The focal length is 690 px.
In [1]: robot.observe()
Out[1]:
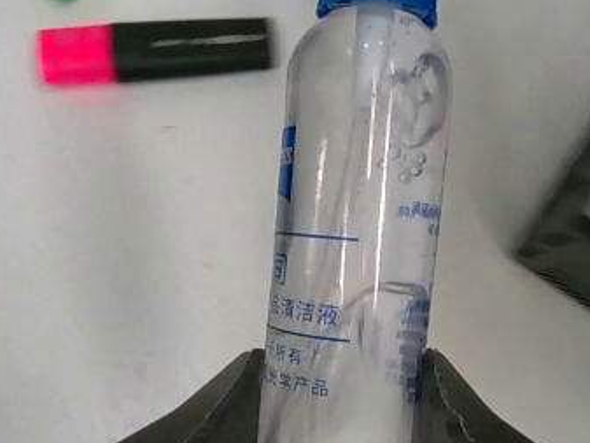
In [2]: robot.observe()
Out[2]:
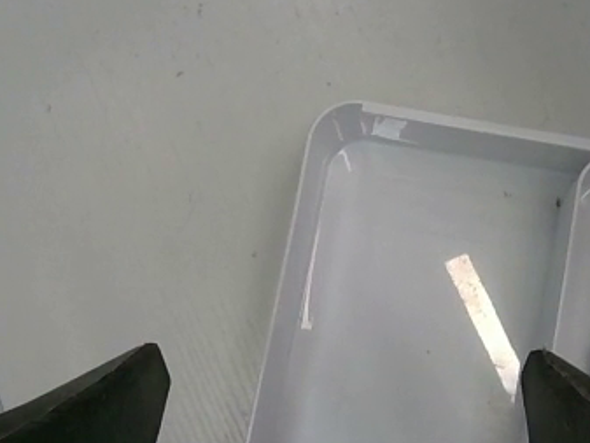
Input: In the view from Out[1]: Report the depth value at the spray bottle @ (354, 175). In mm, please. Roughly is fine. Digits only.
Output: 128
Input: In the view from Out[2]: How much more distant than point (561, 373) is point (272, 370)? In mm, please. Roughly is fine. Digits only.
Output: 156
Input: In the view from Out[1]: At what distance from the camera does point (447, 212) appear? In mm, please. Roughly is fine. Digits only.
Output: 313
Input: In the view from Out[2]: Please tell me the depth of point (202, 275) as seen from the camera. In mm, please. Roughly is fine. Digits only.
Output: 317
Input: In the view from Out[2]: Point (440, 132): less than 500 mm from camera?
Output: yes
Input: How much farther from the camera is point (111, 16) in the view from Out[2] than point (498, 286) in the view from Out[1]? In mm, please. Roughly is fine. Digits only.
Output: 49
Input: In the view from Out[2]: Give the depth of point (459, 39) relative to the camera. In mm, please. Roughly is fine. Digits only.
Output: 320
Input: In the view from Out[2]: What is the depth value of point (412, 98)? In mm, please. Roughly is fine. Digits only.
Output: 317
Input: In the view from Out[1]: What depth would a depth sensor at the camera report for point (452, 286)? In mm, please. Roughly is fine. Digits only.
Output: 307
